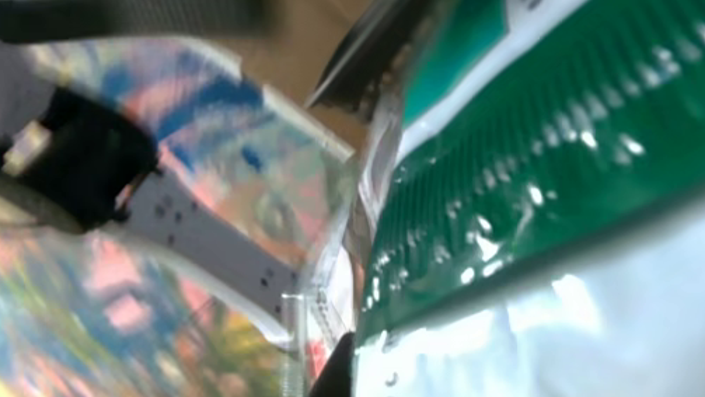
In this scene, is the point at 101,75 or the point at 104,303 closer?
the point at 101,75

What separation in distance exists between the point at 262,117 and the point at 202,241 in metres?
0.66

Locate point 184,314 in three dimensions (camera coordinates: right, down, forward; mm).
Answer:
(-452, 315, 1252)

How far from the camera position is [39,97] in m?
0.34

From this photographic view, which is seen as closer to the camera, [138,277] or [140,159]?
[140,159]

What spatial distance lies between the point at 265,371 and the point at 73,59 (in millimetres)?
921

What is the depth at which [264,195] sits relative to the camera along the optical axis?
3.604ft

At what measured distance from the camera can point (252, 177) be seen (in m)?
1.08

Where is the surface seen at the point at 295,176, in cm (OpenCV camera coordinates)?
(-13.0, -5.2, 106.2)

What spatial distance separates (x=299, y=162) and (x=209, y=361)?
688 mm

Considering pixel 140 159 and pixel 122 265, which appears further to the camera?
pixel 122 265

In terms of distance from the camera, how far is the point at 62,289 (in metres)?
1.25

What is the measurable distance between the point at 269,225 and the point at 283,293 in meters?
0.73

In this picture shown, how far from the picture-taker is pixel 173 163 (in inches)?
42.33

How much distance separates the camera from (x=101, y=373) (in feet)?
4.58

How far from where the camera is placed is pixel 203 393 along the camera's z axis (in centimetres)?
139.5

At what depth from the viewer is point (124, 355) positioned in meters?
1.35

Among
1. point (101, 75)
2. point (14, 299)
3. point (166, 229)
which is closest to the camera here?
point (166, 229)

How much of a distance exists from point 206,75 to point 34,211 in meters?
0.71

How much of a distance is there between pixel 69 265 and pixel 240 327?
46.6 cm

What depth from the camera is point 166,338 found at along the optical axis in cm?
130.6

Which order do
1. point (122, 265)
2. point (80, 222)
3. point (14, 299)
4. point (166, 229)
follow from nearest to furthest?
point (80, 222)
point (166, 229)
point (122, 265)
point (14, 299)

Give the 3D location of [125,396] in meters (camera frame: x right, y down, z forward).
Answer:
(-0.697, 0.610, 1.432)
